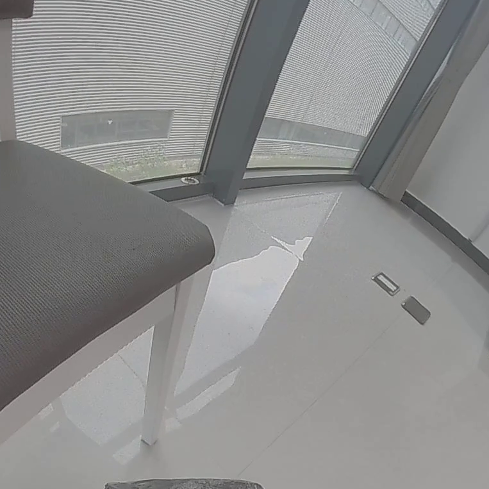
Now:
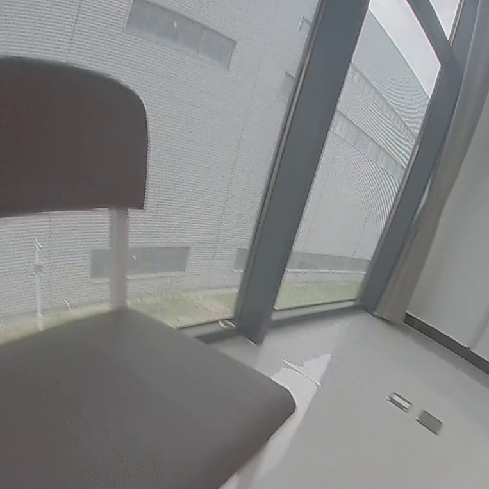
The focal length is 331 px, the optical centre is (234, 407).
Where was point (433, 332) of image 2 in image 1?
[433, 218]
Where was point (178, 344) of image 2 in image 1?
[56, 171]
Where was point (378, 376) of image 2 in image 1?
[364, 253]
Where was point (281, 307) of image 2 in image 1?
[255, 166]
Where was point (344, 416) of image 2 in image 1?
[318, 291]
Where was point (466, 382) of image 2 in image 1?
[461, 276]
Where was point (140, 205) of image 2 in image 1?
[24, 9]
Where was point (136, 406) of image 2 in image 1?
out of view
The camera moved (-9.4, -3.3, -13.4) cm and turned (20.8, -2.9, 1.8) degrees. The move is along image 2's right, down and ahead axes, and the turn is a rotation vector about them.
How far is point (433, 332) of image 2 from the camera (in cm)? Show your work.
Match in image 1: (433, 218)
Lens distortion: too large to triangulate
Depth ~ 250.1 cm
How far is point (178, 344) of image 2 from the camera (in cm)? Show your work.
Match in image 1: (56, 171)
Lens distortion: too large to triangulate
Depth ~ 49.0 cm
